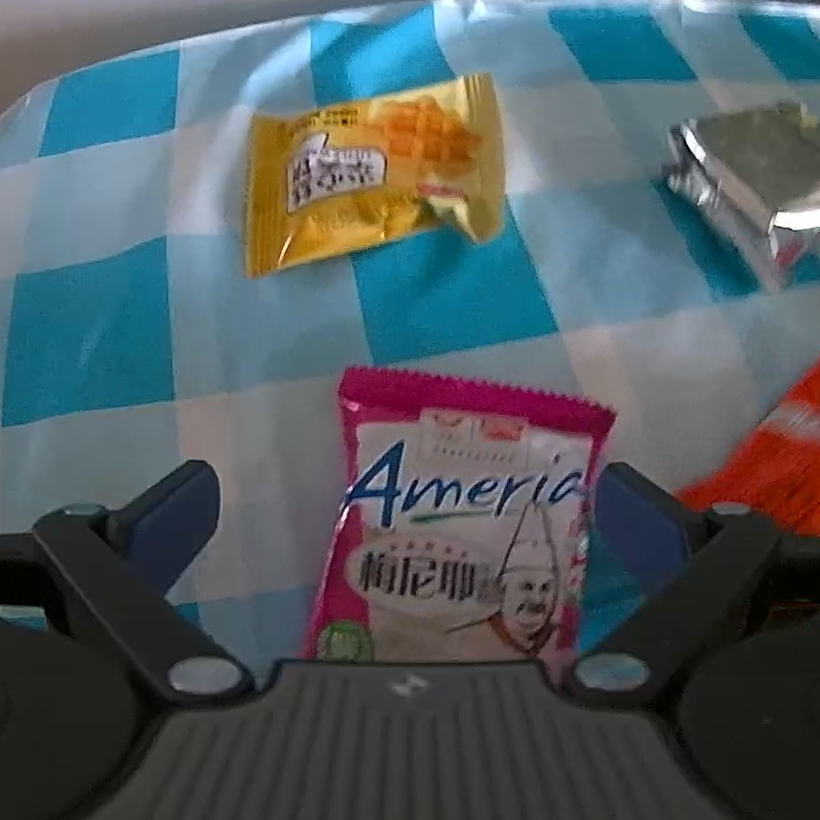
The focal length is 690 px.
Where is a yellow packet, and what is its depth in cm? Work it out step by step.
Pixel: (346, 176)
Opposite edges: (246, 193), (502, 154)
Apparent size = sqrt((502 - 246)^2 + (193 - 154)^2) = 259 px
Real size ≈ 8.3 cm
Distance from the camera = focal length * real size / apparent size = 690 * 8.3 / 259 = 22.1 cm
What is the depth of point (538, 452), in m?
0.163
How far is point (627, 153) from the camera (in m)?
0.245
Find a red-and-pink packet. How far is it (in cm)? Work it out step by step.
Pixel: (460, 541)
Opposite edges: (341, 511), (586, 544)
Apparent size = sqrt((586 - 341)^2 + (544 - 511)^2) = 247 px
Real size ≈ 5.8 cm
Distance from the camera = focal length * real size / apparent size = 690 * 5.8 / 247 = 16.2 cm
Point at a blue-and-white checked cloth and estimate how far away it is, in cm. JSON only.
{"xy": [88, 218], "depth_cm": 21.6}
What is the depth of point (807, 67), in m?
0.295
